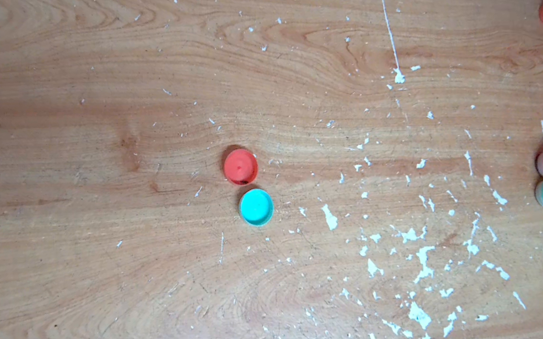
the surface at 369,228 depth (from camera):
0.285 m
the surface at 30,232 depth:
0.194 m
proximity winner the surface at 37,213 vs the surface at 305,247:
The surface at 37,213
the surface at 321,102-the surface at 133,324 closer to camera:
The surface at 133,324
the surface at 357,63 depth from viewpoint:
0.306 m
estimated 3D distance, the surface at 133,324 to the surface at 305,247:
0.141 m
